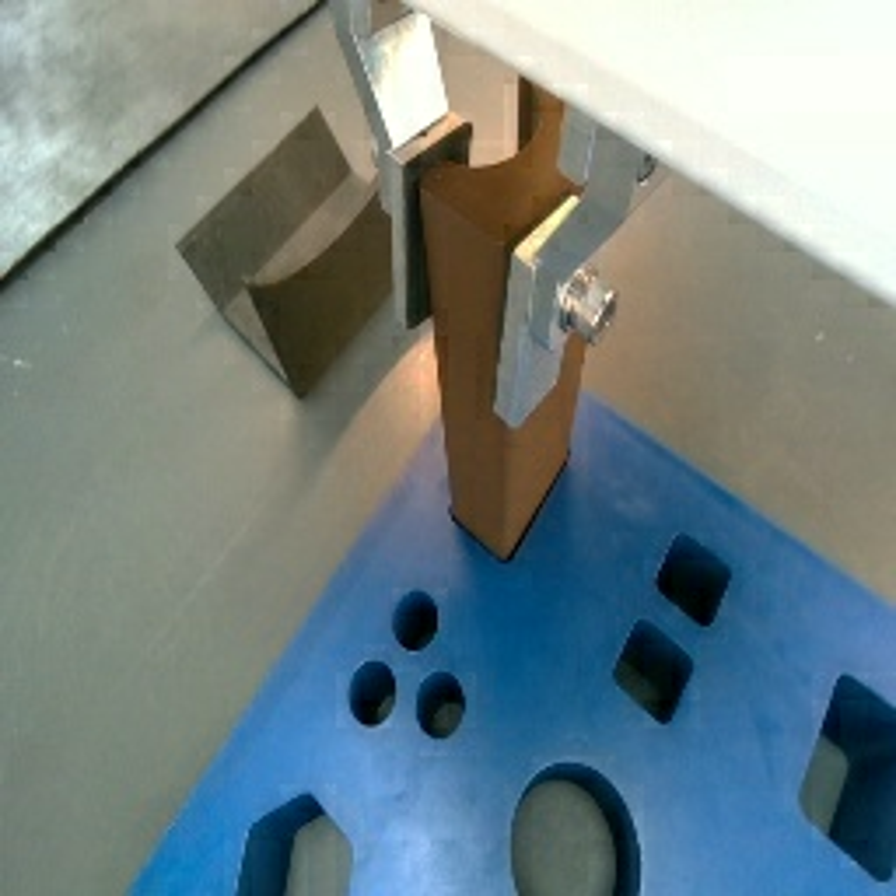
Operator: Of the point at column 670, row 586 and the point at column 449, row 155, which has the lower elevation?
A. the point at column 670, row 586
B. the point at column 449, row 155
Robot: A
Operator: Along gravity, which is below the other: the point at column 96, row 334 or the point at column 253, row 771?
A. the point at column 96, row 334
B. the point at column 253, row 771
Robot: A
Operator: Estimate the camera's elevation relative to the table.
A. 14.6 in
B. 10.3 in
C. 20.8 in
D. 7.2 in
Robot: B
